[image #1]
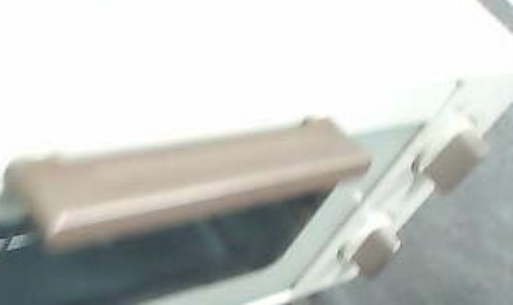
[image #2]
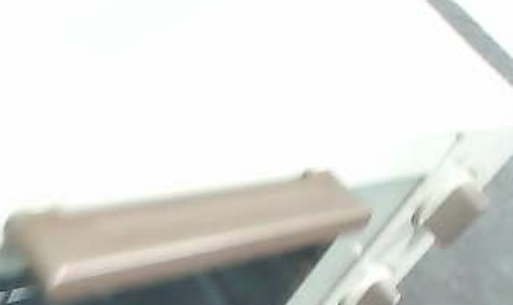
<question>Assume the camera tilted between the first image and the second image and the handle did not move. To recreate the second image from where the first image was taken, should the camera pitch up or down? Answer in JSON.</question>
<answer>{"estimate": "up"}</answer>
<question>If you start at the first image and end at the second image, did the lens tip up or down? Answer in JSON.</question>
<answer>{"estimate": "up"}</answer>
